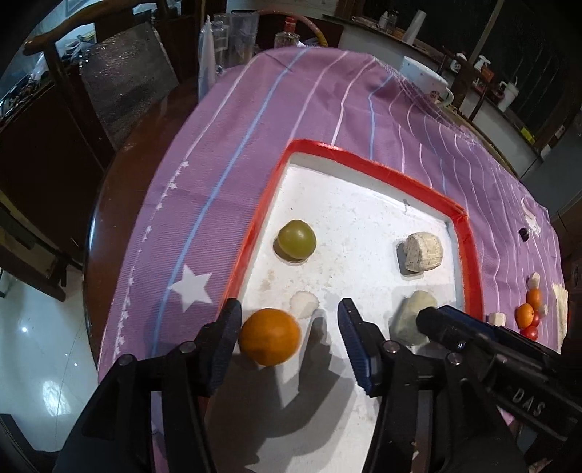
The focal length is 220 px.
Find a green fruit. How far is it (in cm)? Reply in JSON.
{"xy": [295, 238], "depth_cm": 14.7}
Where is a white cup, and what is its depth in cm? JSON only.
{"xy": [417, 72], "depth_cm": 26.2}
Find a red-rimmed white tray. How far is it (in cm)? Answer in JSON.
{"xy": [283, 417], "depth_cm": 11.2}
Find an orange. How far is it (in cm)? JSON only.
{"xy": [269, 337], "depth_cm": 11.0}
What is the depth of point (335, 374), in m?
0.13
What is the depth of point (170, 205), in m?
0.16
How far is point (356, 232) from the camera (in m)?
0.18
